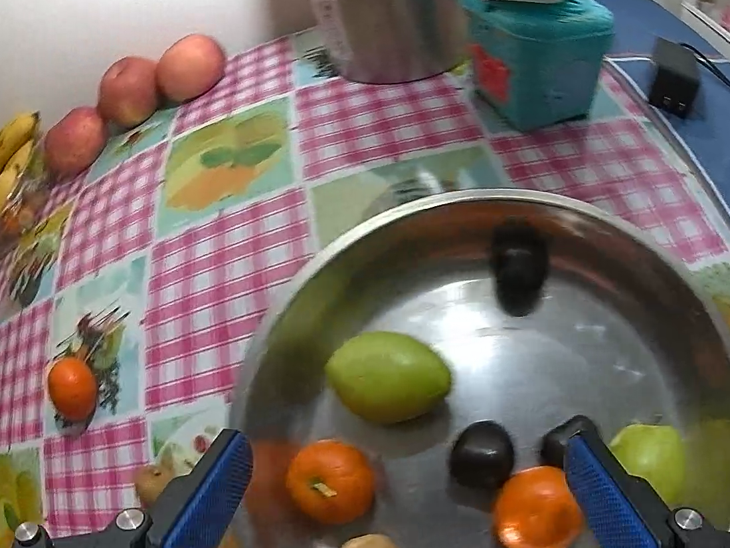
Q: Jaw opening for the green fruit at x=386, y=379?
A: 4.1 cm.
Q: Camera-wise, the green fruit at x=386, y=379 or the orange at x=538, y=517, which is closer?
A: The orange.
